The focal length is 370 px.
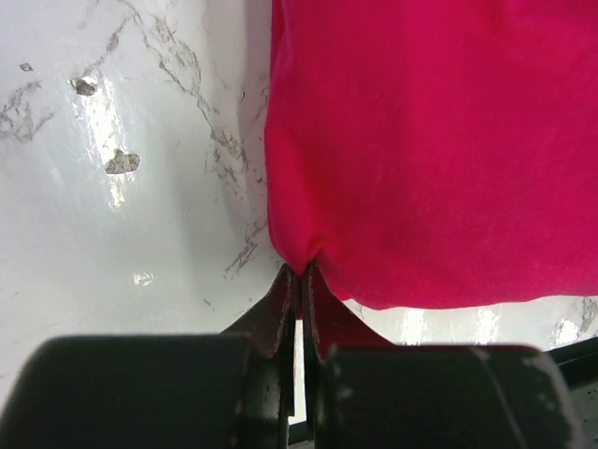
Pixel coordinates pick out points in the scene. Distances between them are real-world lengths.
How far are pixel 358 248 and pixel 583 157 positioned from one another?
0.328 ft

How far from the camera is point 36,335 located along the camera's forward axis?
13.2cm

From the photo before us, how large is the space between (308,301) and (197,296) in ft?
0.201

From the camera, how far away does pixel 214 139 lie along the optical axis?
0.126m

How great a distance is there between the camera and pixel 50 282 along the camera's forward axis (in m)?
0.127

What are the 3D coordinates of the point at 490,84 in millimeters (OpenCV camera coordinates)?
(68, -52, 133)

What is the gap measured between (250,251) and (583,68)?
0.468 feet

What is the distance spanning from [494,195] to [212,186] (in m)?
0.111

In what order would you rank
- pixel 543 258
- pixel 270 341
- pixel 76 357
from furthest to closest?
pixel 543 258 > pixel 270 341 > pixel 76 357

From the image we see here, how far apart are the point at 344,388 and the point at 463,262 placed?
0.136 metres

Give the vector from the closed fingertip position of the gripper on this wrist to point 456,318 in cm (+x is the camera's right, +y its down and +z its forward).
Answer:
(8.1, 3.0, 4.2)

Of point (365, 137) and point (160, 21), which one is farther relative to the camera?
point (365, 137)

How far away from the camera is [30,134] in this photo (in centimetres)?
11.0

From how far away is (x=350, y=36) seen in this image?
0.117m

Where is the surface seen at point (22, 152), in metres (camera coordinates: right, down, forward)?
(-0.086, -0.022, 0.111)

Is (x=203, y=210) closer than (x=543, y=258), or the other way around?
(x=203, y=210)

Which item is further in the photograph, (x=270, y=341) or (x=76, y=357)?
(x=270, y=341)

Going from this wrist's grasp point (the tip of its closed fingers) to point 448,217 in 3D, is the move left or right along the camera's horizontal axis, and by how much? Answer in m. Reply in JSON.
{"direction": "right", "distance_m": 0.059}

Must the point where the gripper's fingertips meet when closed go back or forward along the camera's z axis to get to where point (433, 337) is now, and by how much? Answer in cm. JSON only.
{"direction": "forward", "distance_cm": 4.2}

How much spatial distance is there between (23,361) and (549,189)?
0.217 m

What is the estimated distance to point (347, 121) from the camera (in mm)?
127

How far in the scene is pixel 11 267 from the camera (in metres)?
0.122

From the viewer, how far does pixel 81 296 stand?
13.2 cm

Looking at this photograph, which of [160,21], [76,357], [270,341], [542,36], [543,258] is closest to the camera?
[76,357]

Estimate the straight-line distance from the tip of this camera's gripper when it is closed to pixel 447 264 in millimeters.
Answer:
61

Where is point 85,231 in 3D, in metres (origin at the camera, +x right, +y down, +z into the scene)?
(-0.075, 0.002, 0.124)

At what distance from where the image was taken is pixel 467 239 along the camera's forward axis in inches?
5.89
